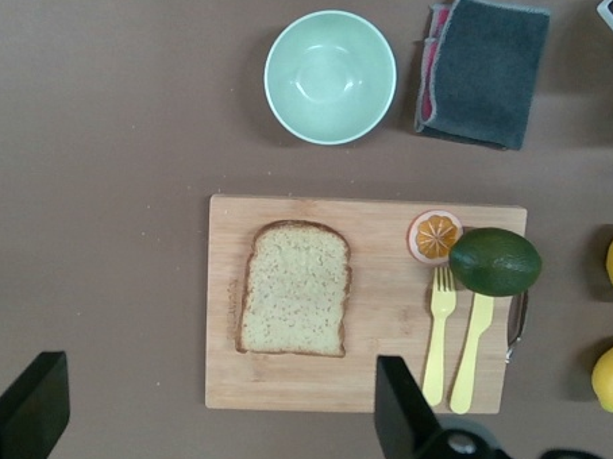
Q: After going 200 millimeters forward, am I still short of the tan board @ (x=388, y=320)? (yes/no)
A: Yes
Q: From the wrist camera view, how far is the bread @ (x=299, y=270) from the fingertips, in millimeters? Use a full sentence.
A: The bread @ (x=299, y=270) is located 374 millimeters from the end effector's fingertips.
Q: Can you tell me the distance from the gripper's fingers to the orange slice @ (x=436, y=230), in millimeters? Use a full sentence.
A: The orange slice @ (x=436, y=230) is located 416 millimeters from the end effector's fingertips.
Q: What direction, left or right, puts the gripper in line with the tan board @ (x=388, y=320)? Use a full sentence.
A: For alignment with the tan board @ (x=388, y=320), the direction of travel is right.
